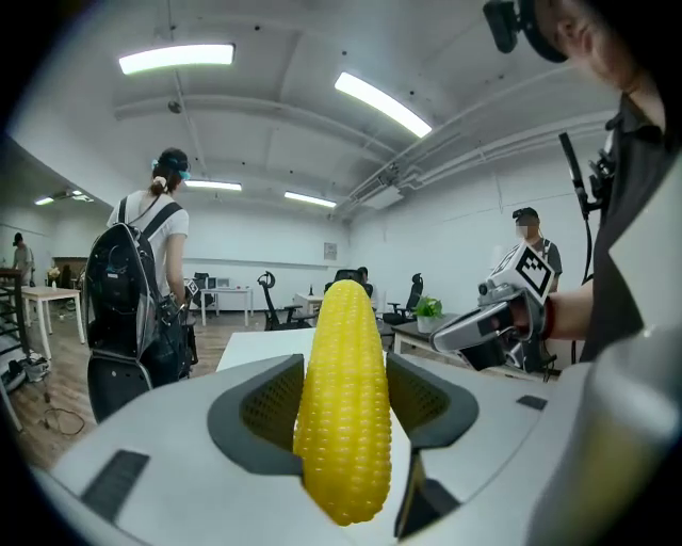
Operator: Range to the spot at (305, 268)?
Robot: Approximately 188.5 in.
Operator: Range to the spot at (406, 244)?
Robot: Approximately 131.1 in.
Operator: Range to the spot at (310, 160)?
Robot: Approximately 114.5 in.
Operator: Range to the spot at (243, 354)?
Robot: Approximately 20.3 in.
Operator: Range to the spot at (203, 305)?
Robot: Approximately 101.6 in.
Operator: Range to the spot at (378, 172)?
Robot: Approximately 104.6 in.
